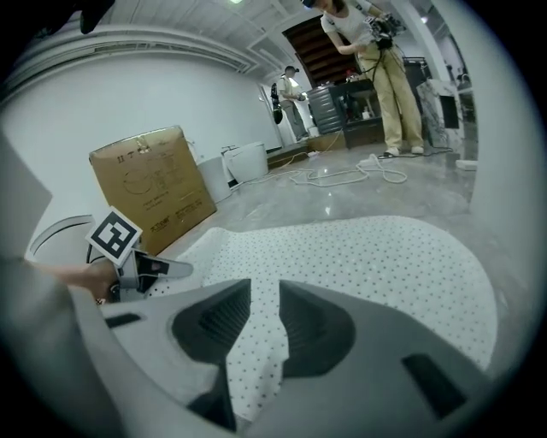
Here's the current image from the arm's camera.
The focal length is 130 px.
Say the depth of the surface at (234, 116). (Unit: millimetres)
2001 mm
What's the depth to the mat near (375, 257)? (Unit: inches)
6.9 in
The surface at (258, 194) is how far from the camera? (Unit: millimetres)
856 mm
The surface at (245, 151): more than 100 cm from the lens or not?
Yes
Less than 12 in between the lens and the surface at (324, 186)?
No
